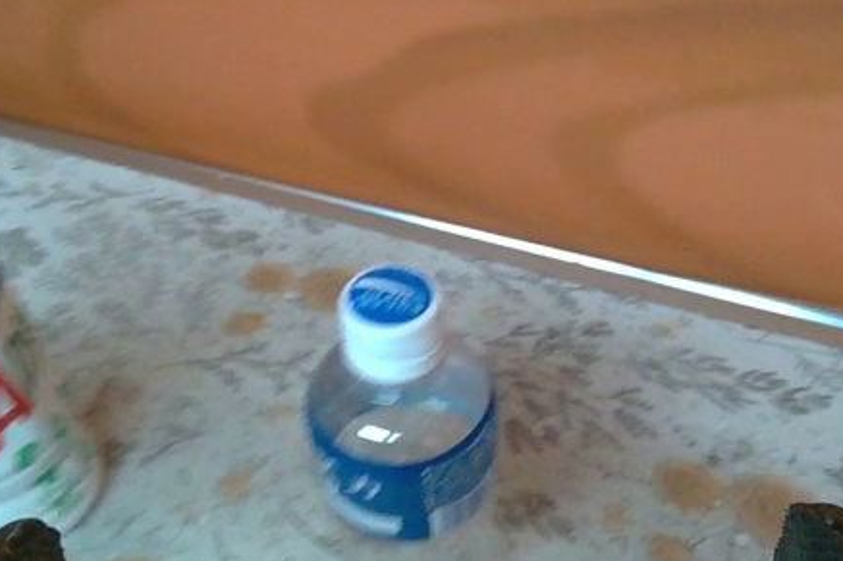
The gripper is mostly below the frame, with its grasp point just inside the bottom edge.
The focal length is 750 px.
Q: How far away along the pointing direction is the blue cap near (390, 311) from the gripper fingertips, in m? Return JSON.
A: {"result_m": 0.116}
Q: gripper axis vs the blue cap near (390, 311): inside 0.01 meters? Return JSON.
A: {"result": false}
